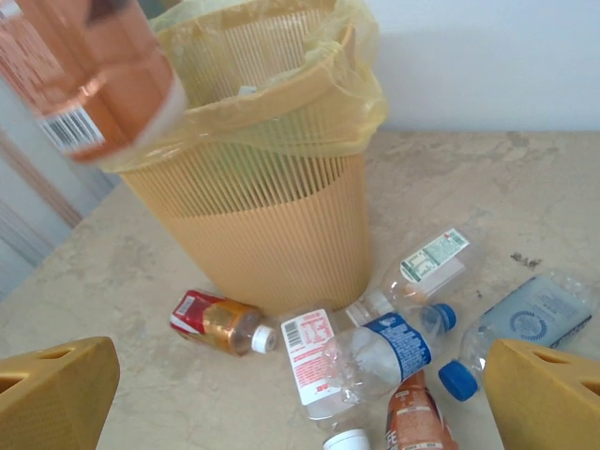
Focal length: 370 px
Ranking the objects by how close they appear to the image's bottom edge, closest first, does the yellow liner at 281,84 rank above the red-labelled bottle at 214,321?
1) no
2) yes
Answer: 1)
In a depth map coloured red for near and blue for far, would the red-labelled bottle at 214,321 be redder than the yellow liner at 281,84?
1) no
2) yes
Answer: 1)
